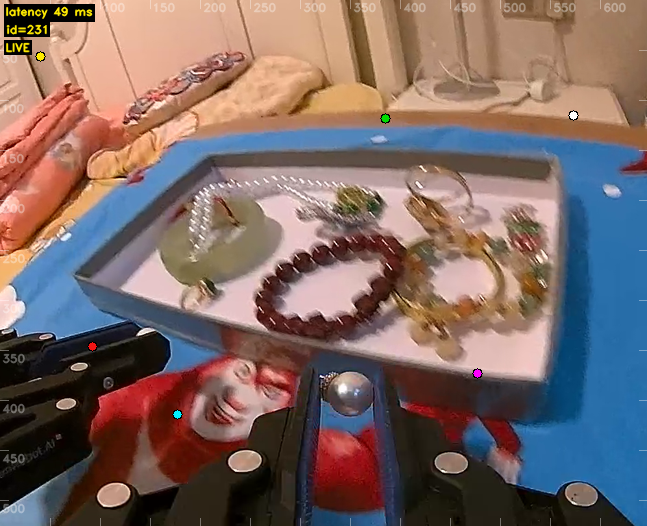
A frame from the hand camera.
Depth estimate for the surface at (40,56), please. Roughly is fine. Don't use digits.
One hundred sixty-eight centimetres.
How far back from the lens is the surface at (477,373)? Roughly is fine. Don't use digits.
Fourteen centimetres.
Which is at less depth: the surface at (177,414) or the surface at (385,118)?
The surface at (177,414).
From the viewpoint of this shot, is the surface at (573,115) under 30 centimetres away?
No.
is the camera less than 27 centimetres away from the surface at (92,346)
Yes.
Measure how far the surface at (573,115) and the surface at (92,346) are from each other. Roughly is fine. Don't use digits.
Eighty-five centimetres.
